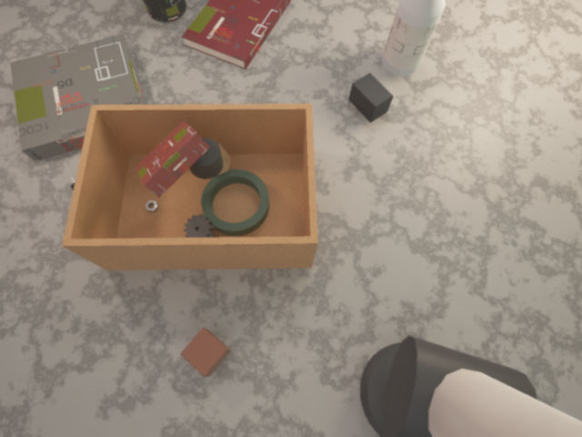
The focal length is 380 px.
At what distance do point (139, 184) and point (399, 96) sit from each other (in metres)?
0.467

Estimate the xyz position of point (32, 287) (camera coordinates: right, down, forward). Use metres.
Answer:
(-0.371, 0.098, 0.551)

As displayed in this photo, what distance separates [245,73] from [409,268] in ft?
1.452

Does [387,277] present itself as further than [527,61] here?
No

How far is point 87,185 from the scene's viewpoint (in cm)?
49.3

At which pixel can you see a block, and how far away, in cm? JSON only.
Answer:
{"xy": [205, 352], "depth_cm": 48.1}

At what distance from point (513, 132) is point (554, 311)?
0.984ft

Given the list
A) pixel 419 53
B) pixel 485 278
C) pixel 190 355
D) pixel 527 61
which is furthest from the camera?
pixel 527 61

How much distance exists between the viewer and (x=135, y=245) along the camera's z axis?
1.480ft

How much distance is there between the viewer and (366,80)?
25.07 inches

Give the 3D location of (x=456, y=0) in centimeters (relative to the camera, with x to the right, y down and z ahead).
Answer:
(33.0, -43.5, 76.8)

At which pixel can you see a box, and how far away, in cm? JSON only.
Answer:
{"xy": [70, 93], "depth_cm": 63.2}

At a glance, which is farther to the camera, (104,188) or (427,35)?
(427,35)

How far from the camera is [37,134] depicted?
602 mm

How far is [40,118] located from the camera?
0.613 m

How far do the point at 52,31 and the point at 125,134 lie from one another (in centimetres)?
34.3

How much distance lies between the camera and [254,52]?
70.1cm

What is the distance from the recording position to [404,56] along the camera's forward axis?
0.656 m

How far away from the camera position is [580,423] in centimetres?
20.9

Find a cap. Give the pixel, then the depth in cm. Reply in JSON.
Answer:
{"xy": [208, 162], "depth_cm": 51.7}
